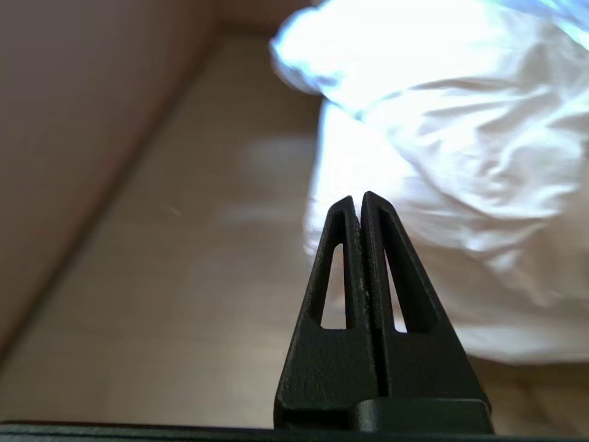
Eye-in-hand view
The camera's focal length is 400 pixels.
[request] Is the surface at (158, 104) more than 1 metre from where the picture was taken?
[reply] Yes.
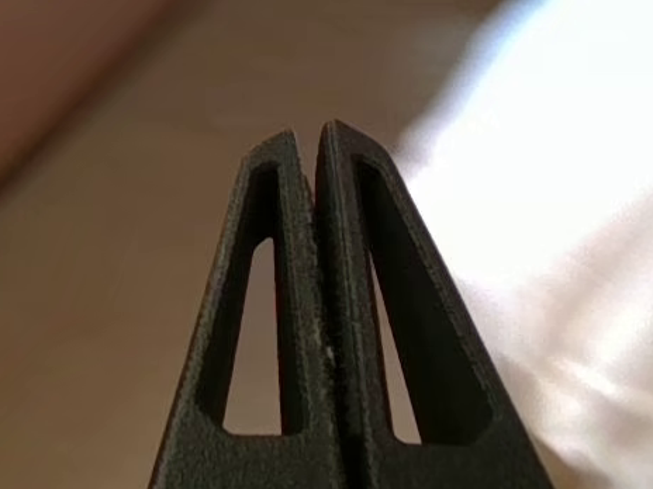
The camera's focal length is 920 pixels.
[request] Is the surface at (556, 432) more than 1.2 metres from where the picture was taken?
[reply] No.
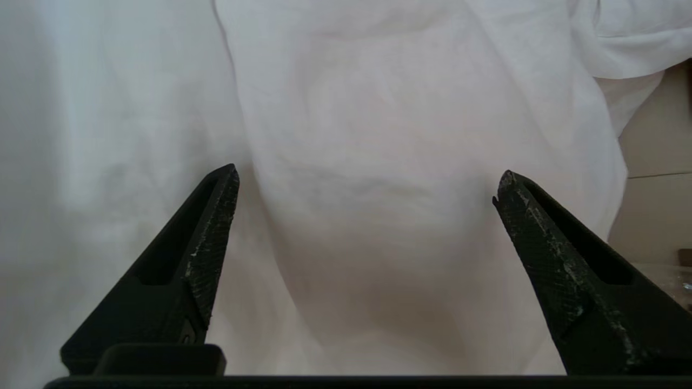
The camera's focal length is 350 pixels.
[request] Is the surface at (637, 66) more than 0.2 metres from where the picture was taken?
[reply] Yes.
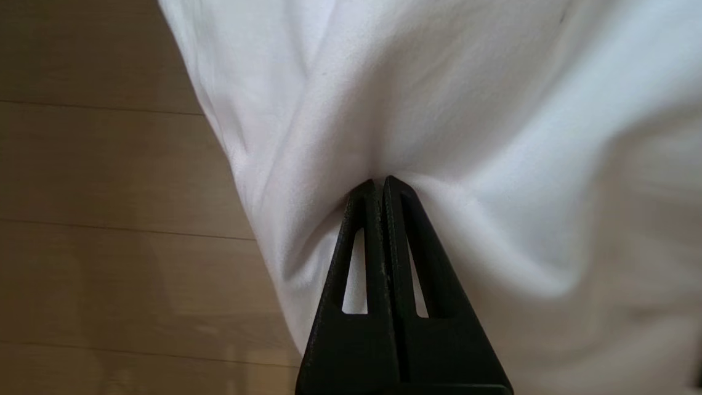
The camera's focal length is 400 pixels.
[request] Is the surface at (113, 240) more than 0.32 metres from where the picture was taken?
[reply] Yes.
